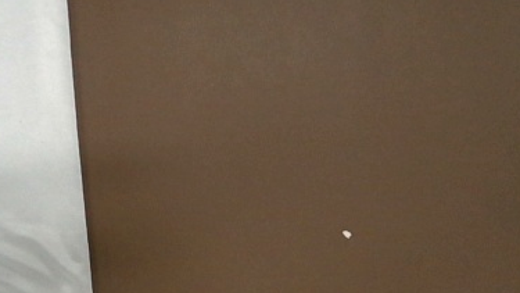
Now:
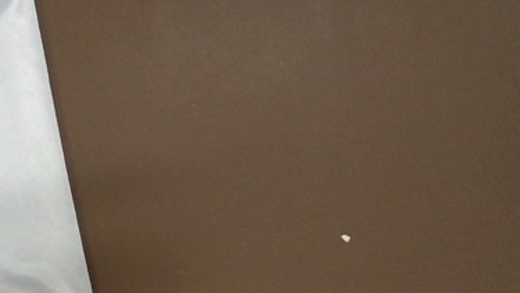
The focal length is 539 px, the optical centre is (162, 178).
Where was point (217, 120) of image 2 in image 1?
[234, 102]
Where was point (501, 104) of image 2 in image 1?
[518, 119]
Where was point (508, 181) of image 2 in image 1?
[515, 196]
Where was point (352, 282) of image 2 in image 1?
[348, 279]
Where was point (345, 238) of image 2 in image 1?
[347, 234]
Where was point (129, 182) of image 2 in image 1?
[139, 155]
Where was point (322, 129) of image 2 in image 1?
[338, 124]
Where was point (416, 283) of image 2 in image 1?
[411, 287]
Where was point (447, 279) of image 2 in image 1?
[442, 287]
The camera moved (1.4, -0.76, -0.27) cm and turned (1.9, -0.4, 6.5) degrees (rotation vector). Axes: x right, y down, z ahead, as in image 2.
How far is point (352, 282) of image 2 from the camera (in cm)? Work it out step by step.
Match in image 1: (348, 279)
Lens distortion: small
Without the rotation = (348, 279) rotated by (-1.9, 0.4, -6.5) degrees = (365, 276)
Disparity in x = 365 - 352 = 13 px
Pixels from centre = 365 - 162 = 203 px
Depth = (focal length * move right - pixels from centre * move ahead) / disparity = (539 * 1.4 - 203 * (-0.27)) / 13 = (754.6 - (-54.81)) / 13 = 809.41 / 13 = 62.3 cm
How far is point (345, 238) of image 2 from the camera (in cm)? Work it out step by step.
Match in image 1: (347, 234)
Lens distortion: small
Without the rotation = (347, 234) rotated by (-1.9, 0.4, -6.5) degrees = (358, 231)
Disparity in x = 358 - 345 = 13 px
Pixels from centre = 358 - 162 = 196 px
Depth = (focal length * move right - pixels from centre * move ahead) / disparity = (539 * 1.4 - 196 * (-0.27)) / 13 = (754.6 - (-52.92)) / 13 = 807.52 / 13 = 62.1 cm
